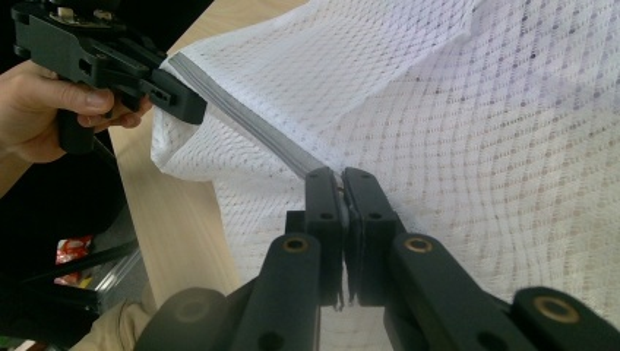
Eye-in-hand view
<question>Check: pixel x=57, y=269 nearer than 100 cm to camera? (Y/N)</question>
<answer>N</answer>
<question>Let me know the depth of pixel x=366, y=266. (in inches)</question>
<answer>3.0</answer>
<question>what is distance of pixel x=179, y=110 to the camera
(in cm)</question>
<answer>18.1</answer>
